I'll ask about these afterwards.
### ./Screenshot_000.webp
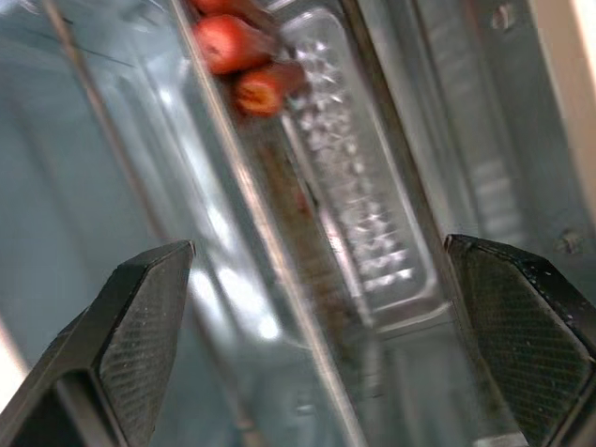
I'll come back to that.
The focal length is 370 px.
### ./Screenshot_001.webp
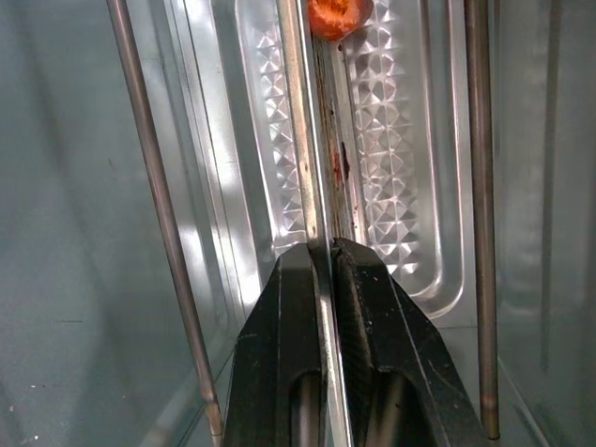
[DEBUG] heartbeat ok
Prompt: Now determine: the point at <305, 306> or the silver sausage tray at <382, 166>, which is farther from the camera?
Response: I'd go with the silver sausage tray at <382, 166>.

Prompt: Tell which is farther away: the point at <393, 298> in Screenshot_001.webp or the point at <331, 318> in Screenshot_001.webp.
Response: The point at <331, 318> in Screenshot_001.webp, I'd say.

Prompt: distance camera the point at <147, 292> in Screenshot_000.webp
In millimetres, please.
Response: I'd estimate 70 mm.

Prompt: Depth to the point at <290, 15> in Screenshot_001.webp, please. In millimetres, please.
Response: It's about 85 mm away.

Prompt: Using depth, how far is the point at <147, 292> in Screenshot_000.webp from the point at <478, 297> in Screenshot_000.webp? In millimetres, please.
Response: Best guess: 73 mm.

